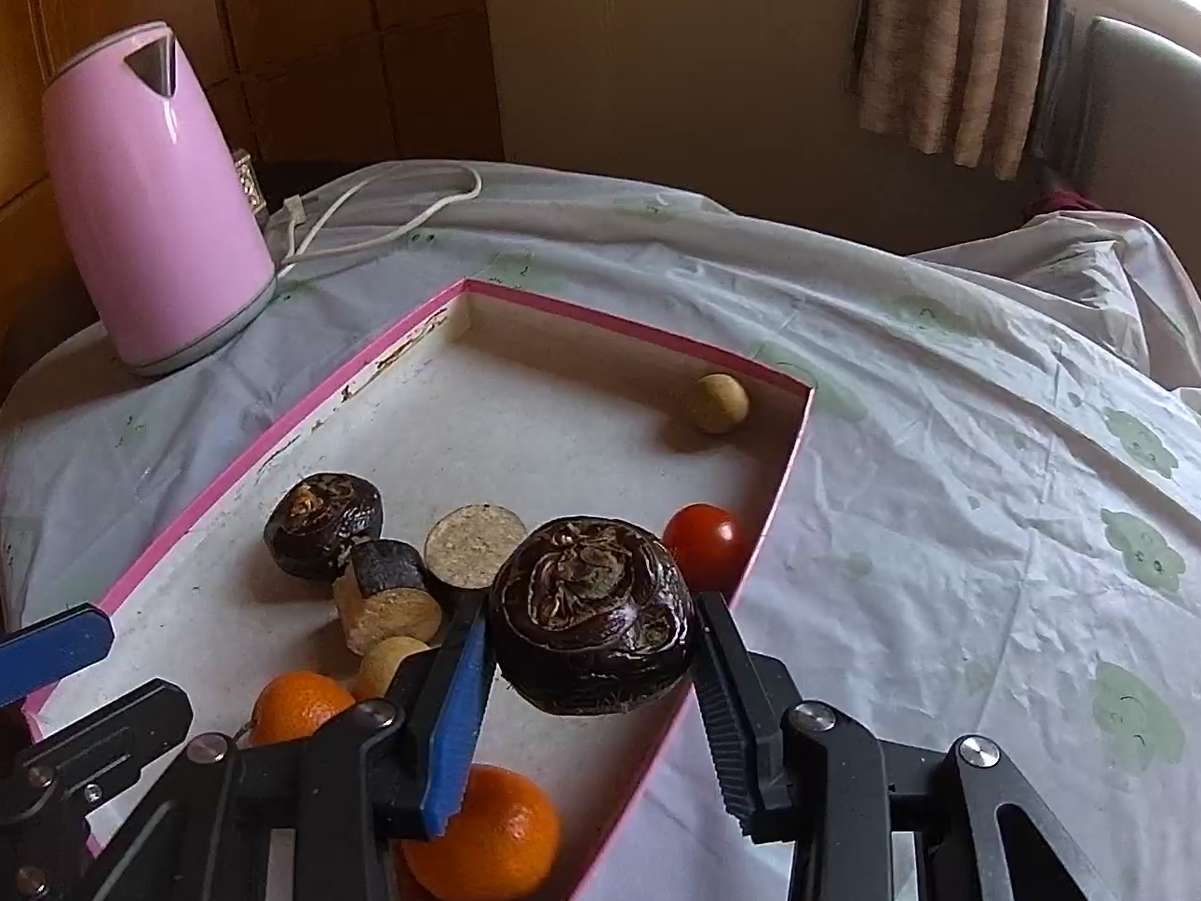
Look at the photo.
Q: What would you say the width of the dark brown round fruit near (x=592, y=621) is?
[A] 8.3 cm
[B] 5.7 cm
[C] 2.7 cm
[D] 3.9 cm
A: [D] 3.9 cm
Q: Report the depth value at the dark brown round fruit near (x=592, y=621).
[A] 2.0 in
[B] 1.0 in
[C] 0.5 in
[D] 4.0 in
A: [D] 4.0 in
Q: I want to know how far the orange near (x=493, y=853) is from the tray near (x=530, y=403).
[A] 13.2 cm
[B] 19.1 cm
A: [B] 19.1 cm
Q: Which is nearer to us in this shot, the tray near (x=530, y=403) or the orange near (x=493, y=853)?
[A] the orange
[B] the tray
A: [A] the orange
